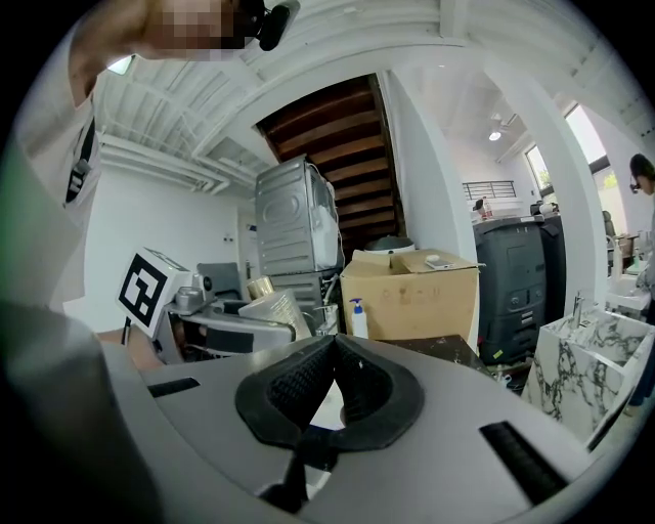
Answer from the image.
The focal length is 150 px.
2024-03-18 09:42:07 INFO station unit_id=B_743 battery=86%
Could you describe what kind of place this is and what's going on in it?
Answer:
This is a wide fisheye view of a cluttered, white-walled room with exposed ceiling beams, seen from just behind a dark gripper. Stacked grey appliances, an open box, a large dark bin and a marble-patterned basin fill the space, along with a cube bearing a black-and-white marker. Someone's raised arm is at the upper left, and another person is partly visible at the right edge.
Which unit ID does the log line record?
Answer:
The log line records unit ID B_743.
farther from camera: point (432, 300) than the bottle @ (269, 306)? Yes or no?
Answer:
Yes.
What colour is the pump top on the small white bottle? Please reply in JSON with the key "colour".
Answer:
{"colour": "blue"}
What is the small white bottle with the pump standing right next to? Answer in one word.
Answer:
Box
